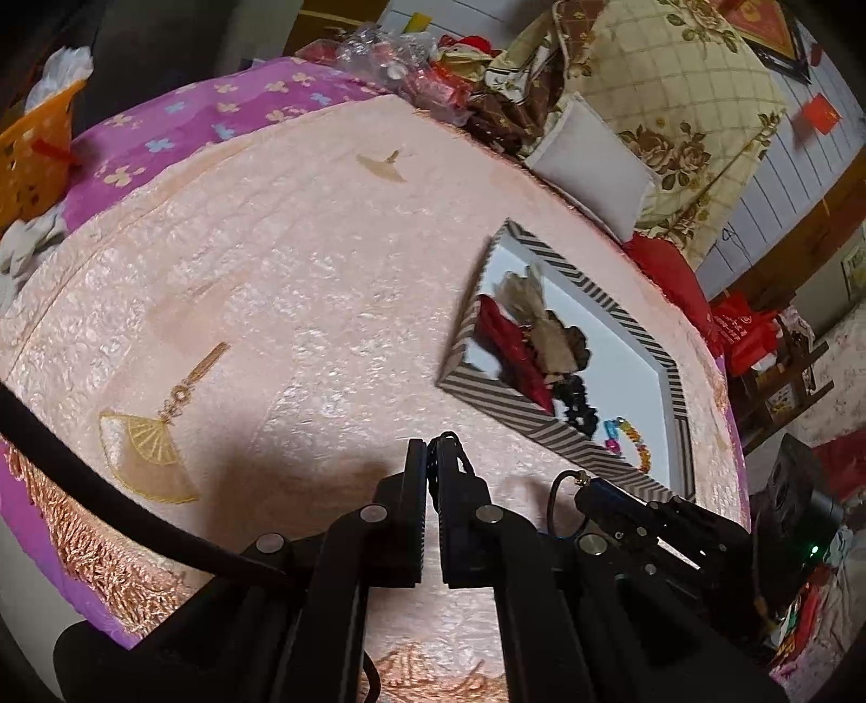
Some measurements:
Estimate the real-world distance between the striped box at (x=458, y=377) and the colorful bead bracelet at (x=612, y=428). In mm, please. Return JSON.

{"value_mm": 195}

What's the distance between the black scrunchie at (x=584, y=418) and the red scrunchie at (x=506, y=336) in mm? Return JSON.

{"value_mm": 111}

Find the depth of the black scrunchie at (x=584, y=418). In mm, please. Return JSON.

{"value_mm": 280}

